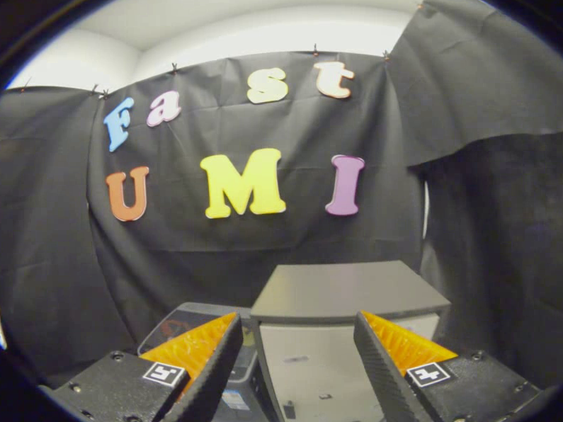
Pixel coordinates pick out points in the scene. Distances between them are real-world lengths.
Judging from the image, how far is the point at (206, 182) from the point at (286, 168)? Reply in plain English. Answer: roughly 36.1 centimeters
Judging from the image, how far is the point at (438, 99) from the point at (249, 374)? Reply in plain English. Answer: roughly 107.1 centimeters
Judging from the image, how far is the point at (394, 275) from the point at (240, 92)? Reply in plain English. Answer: roughly 106.5 centimeters
